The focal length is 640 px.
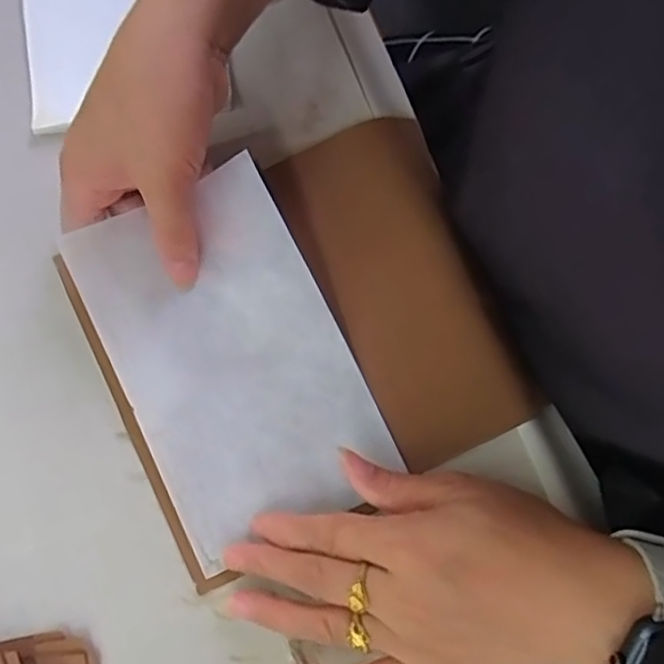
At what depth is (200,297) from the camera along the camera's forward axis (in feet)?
1.052

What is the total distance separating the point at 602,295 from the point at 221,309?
177 mm

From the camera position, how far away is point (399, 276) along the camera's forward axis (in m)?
0.340

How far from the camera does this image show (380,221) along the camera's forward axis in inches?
13.64

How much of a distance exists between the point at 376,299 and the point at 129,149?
141 millimetres

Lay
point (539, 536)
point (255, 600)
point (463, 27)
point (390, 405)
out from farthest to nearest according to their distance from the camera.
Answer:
point (463, 27) → point (390, 405) → point (255, 600) → point (539, 536)

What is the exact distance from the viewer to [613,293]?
0.253m

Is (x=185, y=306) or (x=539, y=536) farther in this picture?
(x=185, y=306)

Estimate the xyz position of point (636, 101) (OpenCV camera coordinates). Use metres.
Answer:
(0.109, -0.082, 0.228)

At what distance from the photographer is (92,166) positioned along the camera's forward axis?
0.925 feet

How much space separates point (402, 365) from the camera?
13.05 inches

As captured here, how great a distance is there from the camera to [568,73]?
245 mm

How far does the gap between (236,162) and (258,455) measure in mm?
144

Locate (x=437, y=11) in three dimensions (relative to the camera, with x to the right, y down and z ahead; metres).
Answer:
(0.093, -0.282, 0.563)

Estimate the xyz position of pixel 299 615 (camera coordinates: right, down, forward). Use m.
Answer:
(-0.014, 0.126, 0.284)

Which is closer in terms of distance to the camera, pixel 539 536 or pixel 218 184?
pixel 539 536

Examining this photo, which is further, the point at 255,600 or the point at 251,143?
the point at 251,143

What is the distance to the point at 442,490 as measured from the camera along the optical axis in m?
0.284

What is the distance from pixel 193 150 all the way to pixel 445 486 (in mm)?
185

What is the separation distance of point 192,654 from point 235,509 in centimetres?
7.0

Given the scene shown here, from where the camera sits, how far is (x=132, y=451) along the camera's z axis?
324mm

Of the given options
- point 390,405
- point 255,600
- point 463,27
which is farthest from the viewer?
point 463,27

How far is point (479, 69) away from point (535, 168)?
0.292 metres
